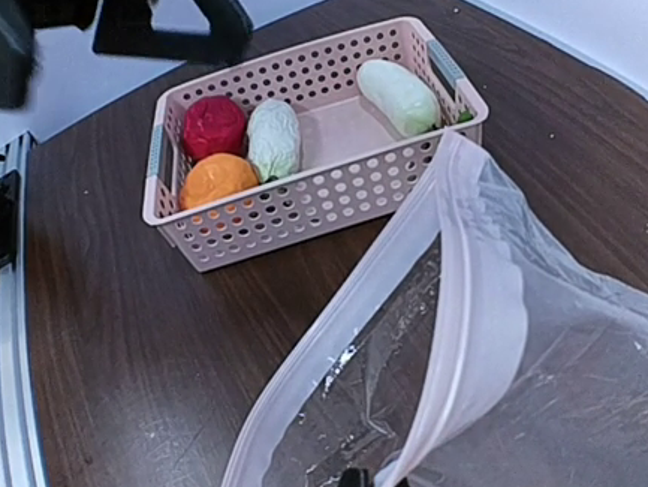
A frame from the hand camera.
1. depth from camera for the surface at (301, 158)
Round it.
Roughly 21 in.
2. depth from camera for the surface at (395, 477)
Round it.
Roughly 3 in.
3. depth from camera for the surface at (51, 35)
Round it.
Roughly 26 in.
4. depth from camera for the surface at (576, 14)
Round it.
Roughly 21 in.
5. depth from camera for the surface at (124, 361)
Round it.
Roughly 16 in.
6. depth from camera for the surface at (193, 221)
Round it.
Roughly 16 in.
